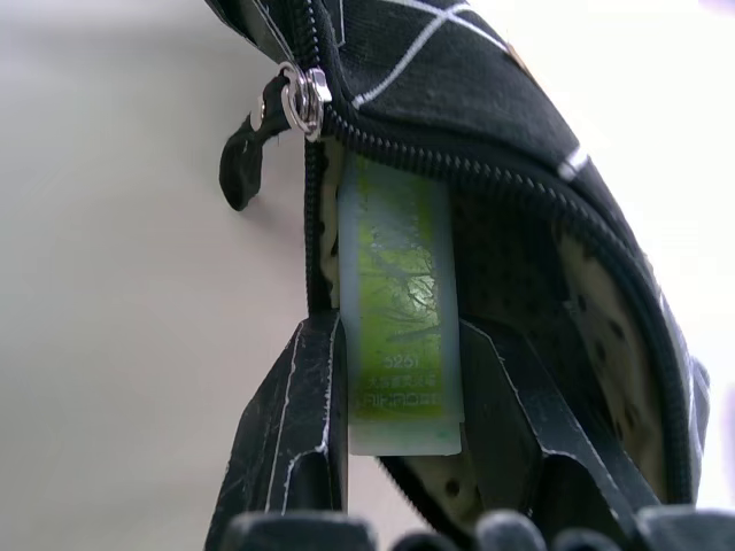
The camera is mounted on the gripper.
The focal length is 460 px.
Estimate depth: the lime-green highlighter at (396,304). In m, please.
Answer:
I'd say 0.088 m.
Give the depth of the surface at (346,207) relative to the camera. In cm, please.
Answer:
Depth: 9.3 cm.
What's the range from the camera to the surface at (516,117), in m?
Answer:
0.080 m.
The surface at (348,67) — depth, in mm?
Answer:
Close to 78 mm.
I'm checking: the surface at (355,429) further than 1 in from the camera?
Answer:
yes
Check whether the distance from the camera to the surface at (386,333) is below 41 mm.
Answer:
no
